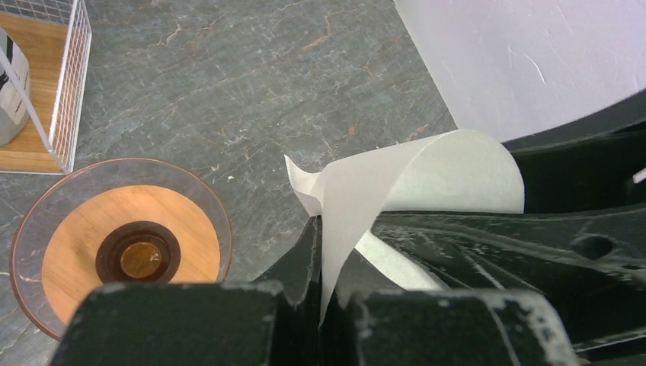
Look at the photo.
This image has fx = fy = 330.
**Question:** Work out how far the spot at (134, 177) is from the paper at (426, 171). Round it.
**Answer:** 24 cm

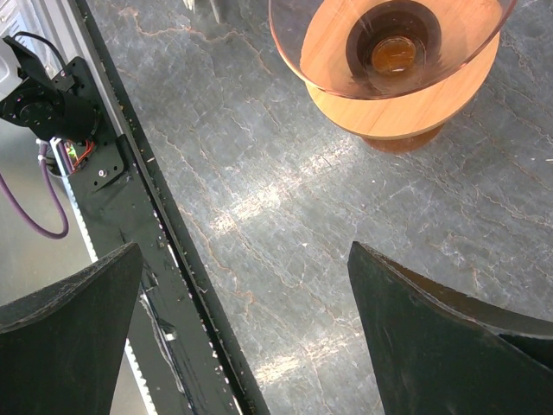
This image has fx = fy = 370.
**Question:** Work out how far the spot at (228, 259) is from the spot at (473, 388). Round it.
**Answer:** 38 cm

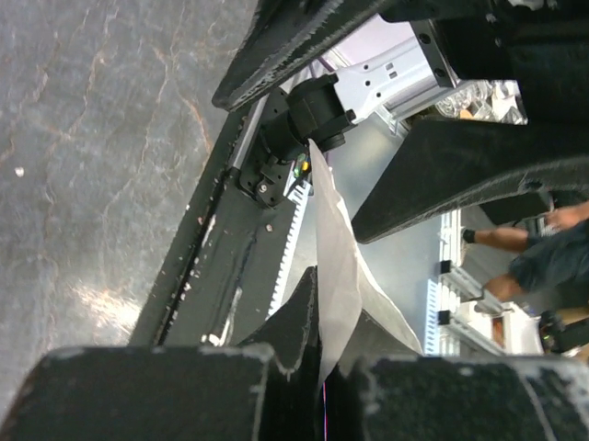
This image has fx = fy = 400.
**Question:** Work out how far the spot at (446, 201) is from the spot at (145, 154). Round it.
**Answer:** 38 cm

